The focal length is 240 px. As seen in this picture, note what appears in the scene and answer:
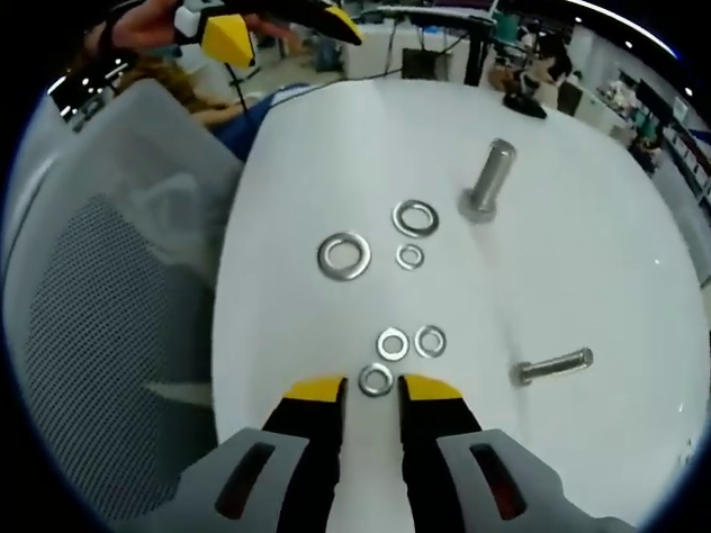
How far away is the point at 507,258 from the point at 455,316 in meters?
0.067

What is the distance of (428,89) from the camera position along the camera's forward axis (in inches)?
12.71

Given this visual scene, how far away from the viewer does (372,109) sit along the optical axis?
10.77 inches

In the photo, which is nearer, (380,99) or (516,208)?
(516,208)

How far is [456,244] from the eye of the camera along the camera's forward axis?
161 mm

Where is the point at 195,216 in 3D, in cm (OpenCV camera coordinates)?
(-16.8, -5.3, 20.6)

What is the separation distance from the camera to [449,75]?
4.328ft

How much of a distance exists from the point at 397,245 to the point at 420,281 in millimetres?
31

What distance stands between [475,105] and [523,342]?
14.80 inches

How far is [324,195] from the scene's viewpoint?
0.192 meters

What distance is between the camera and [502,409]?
0.341 feet

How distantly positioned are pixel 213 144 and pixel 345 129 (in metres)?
0.150

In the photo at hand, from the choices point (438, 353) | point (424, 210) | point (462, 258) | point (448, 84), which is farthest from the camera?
point (448, 84)

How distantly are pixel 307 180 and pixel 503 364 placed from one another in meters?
0.211

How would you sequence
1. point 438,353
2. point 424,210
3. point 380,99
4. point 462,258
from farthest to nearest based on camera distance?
point 380,99 > point 424,210 > point 462,258 > point 438,353

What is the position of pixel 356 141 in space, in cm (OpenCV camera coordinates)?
(0.0, -13.5, 23.2)

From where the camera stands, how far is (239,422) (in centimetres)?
11.1

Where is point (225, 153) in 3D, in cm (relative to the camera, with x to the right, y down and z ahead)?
(-14.0, -12.2, 20.9)

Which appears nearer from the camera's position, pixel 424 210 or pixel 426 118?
pixel 424 210

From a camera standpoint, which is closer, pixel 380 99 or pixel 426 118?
pixel 426 118

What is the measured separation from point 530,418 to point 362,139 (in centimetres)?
28.8

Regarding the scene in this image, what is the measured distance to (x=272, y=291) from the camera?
15.2 centimetres

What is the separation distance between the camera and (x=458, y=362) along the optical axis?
0.401ft
